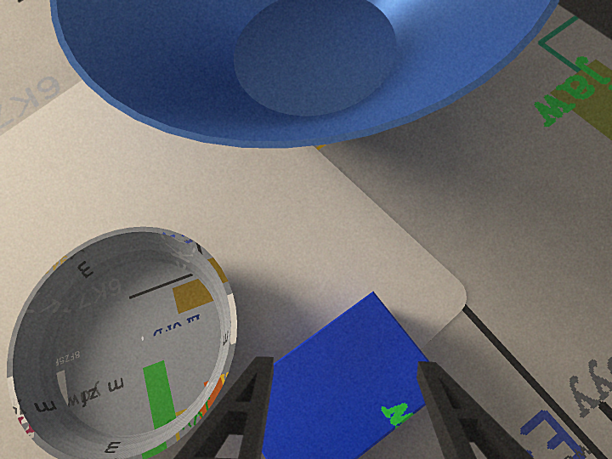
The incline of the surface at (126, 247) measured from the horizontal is 61°.
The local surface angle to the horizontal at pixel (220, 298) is 61°.
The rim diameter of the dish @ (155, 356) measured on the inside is 0.095 m.
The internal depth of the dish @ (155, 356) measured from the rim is 0.016 m.
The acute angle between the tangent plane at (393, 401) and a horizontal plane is 0°.
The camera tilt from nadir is 25°.
